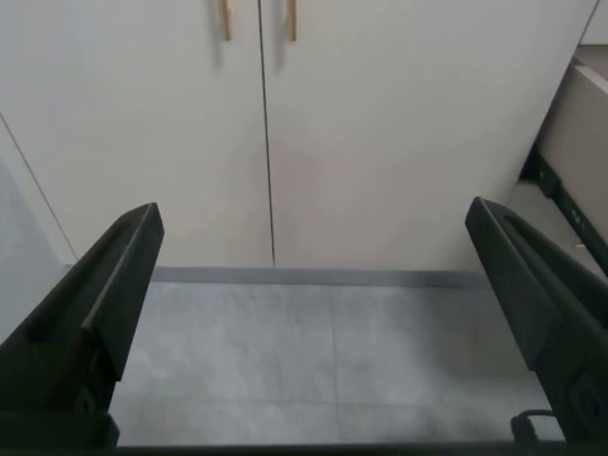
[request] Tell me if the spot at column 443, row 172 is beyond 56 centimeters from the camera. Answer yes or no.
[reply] yes
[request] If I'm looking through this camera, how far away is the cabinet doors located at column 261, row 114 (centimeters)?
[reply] 62.7 centimeters
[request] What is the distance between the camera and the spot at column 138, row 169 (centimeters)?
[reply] 69.3 centimeters
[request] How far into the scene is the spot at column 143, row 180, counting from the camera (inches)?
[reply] 28.0 inches
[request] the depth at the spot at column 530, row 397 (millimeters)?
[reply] 798 millimeters
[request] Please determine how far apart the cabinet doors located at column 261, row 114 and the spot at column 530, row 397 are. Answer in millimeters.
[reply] 729 millimeters
